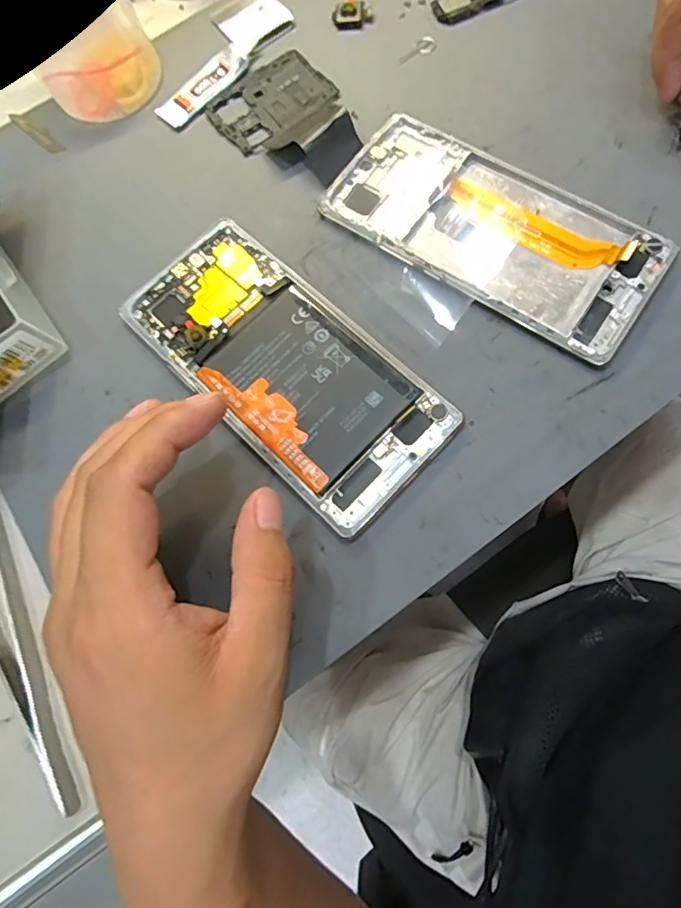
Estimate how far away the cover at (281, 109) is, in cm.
27.4
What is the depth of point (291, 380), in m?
0.224
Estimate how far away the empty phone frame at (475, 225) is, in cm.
24.0
